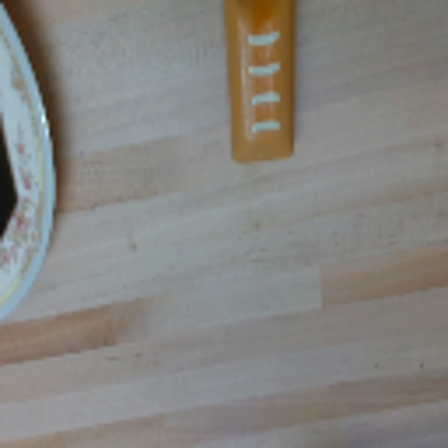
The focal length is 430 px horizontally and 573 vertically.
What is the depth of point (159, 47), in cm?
31.7
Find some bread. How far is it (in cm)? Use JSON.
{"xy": [260, 78], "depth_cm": 30.7}
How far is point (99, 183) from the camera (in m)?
0.355
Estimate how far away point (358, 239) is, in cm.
37.6
